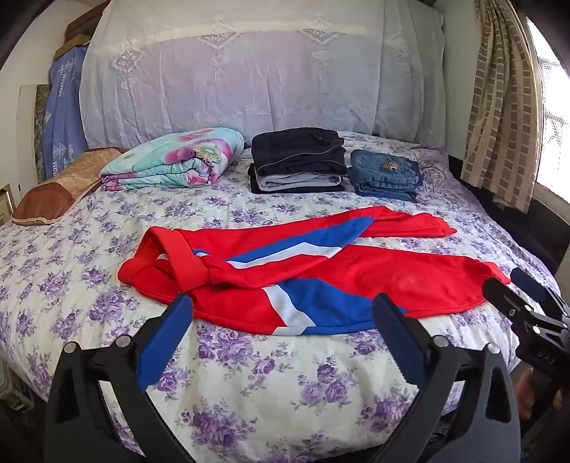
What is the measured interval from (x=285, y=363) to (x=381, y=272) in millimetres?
195

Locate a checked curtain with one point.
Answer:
[499, 107]

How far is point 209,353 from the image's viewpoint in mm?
185

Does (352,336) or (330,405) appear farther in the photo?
(352,336)

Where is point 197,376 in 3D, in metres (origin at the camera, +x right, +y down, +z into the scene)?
(-0.079, 0.133, 0.161)

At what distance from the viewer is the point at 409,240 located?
409mm

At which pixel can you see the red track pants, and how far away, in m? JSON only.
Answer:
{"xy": [321, 271], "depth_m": 0.305}

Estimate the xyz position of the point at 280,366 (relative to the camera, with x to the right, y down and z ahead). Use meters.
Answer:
(-0.002, 0.128, 0.185)

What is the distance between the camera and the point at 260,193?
595mm

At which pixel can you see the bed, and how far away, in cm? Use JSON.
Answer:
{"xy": [249, 392], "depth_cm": 15.8}

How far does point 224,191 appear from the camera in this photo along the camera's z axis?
554 mm

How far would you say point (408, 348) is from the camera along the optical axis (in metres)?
0.065

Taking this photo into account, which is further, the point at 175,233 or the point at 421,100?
the point at 421,100

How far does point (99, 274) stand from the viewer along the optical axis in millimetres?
245

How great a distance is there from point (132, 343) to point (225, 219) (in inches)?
15.31

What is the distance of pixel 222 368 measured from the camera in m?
0.176

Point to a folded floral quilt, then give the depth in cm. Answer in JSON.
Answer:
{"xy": [171, 160], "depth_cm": 55.3}

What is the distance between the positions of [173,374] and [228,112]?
96.5cm

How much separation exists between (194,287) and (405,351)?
217 millimetres

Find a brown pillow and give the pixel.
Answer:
(61, 192)

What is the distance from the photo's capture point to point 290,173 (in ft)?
1.890

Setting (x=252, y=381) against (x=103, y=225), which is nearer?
(x=252, y=381)
